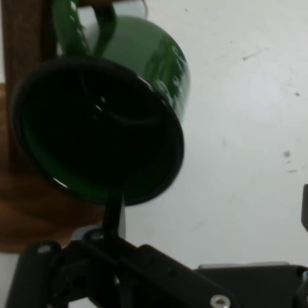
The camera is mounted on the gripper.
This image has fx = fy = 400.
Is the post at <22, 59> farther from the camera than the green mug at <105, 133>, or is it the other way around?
the green mug
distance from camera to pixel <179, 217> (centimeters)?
about 30.6 cm
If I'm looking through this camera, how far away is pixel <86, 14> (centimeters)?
about 35.8 cm
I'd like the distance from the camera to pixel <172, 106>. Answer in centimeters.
about 19.6 cm
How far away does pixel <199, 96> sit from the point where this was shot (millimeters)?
about 393 mm
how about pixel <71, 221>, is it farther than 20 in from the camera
nope
